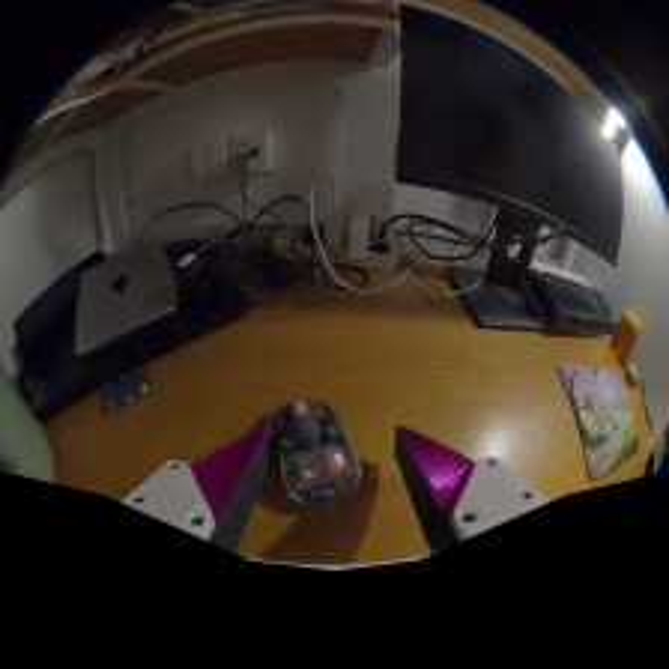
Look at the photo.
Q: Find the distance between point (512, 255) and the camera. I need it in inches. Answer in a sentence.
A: The camera depth at point (512, 255) is 16.3 in.
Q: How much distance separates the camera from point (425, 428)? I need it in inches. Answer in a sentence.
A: The distance between the lens and point (425, 428) is 8.9 in.
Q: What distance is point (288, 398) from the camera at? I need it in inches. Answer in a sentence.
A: Point (288, 398) sits 9.7 in from the camera.
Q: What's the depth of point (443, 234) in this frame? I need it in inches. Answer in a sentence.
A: The distance from the camera to point (443, 234) is 20.8 in.
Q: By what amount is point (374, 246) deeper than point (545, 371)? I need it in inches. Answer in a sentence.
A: The difference in camera distance, point (374, 246) minus point (545, 371), is 6.9 in.
